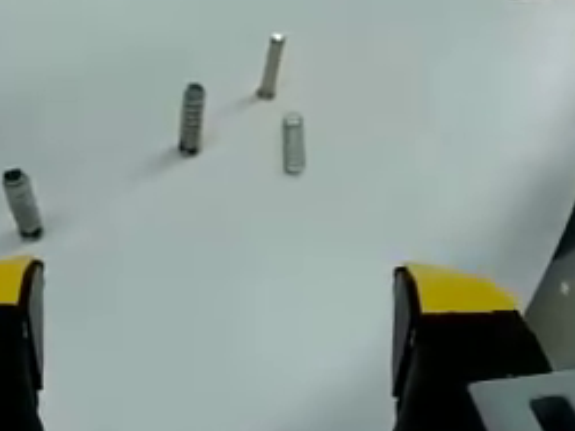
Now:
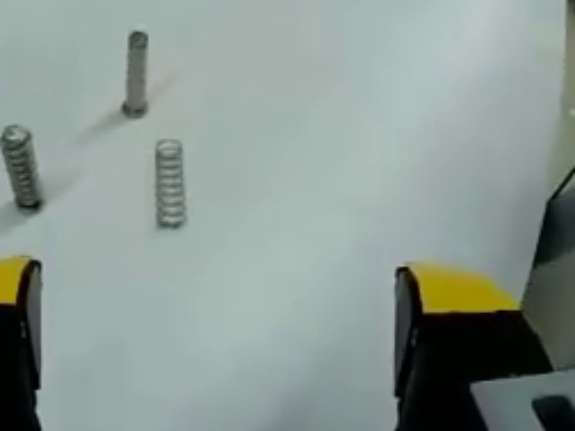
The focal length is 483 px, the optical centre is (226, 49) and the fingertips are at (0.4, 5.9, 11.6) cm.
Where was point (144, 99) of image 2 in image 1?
[273, 88]
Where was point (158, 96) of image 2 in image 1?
[283, 89]
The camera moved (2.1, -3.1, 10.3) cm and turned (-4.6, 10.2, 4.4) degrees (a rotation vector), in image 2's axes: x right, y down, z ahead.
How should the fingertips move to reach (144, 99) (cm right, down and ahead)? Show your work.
Same point in image 1: (273, 88)
Lens distortion: small
Corrected for the turn = (273, 88) rotated by (4.6, -10.2, -4.4) degrees = (188, 49)
Disparity in y = 49 - 99 = -50 px
Pixels from centre = 49 - 49 = 0 px
Depth = (focal length * move down - pixels from centre * move ahead) / disparity = (483 * (-3.1) - 0 * 10.3) / (-50) = (-1497.3 - 0) / (-50) = -1497.3 / (-50) = 29.9 cm
Right of the camera = (x - centre x) * depth / focal length = (144 - 226) * 29.9 / 483 = -5.1 cm
Down from the camera = (y - centre y) * depth / focal length = (99 - 49) * 29.9 / 483 = 3.1 cm
From the fingertips = (right, down, depth) - fingertips = (-5.1, 3.1, 29.9) - (0.4, 5.9, 11.6) = (-5.5, -2.8, 18.3) cm
Would the fingertips close on that exact spot? no
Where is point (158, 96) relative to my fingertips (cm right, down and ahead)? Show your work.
Same point in image 1: (283, 89)
Lens distortion: small
Corrected for the turn = (283, 89) rotated by (4.6, -10.2, -4.4) degrees = (198, 49)
Disparity in y = 49 - 96 = -47 px
Pixels from centre = 49 - 49 = 0 px
Depth = (focal length * move down - pixels from centre * move ahead) / disparity = (483 * (-3.1) - 0 * 10.3) / (-47) = (-1497.3 - 0) / (-47) = -1497.3 / (-47) = 31.9 cm
Right of the camera = (x - centre x) * depth / focal length = (158 - 226) * 31.9 / 483 = -4.5 cm
Down from the camera = (y - centre y) * depth / focal length = (96 - 49) * 31.9 / 483 = 3.1 cm
From the fingertips = (right, down, depth) - fingertips = (-4.5, 3.1, 31.9) - (0.4, 5.9, 11.6) = (-4.9, -2.8, 20.3) cm
Would the fingertips close on that exact spot? no
